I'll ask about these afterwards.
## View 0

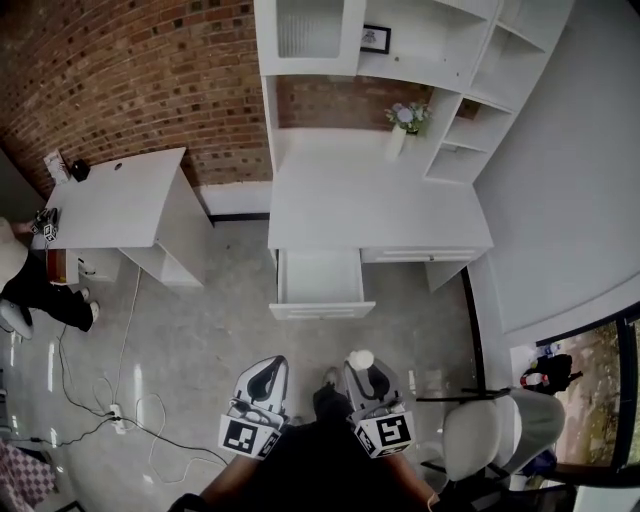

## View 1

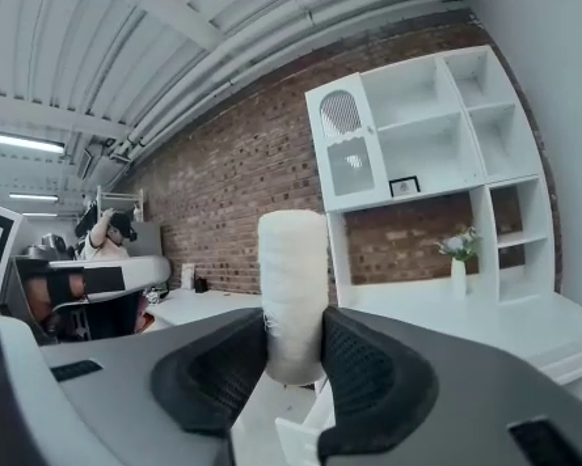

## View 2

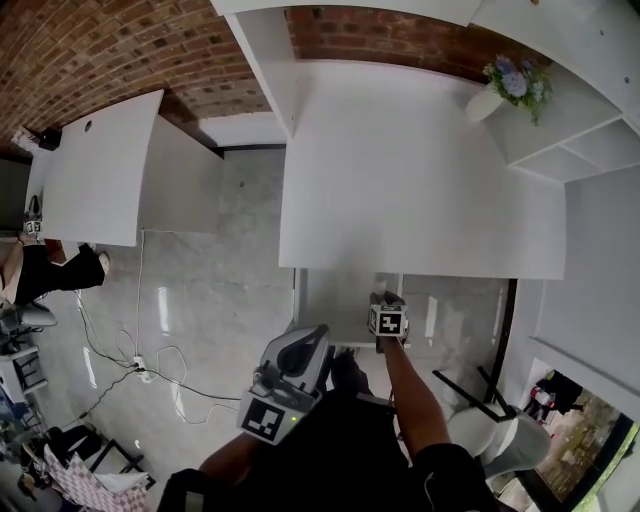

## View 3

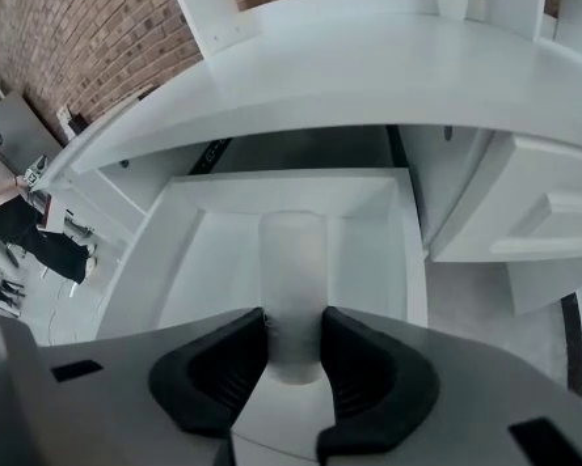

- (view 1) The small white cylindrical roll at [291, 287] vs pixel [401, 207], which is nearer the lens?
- The small white cylindrical roll at [291, 287]
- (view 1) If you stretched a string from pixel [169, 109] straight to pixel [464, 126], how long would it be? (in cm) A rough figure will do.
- 243 centimeters
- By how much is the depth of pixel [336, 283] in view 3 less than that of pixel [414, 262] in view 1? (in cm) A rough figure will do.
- 78 centimeters
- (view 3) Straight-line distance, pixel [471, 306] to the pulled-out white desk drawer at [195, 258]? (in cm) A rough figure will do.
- 37 centimeters
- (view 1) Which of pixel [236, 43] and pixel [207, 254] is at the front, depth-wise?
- Pixel [236, 43]
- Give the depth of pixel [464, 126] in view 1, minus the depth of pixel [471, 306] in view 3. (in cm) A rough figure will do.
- 42 centimeters
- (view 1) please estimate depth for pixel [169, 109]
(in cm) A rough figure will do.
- 164 centimeters
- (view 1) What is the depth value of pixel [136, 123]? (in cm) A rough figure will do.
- 213 centimeters
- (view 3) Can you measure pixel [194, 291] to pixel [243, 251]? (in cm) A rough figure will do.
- 9 centimeters
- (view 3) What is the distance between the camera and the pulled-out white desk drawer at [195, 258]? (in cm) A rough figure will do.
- 28 centimeters
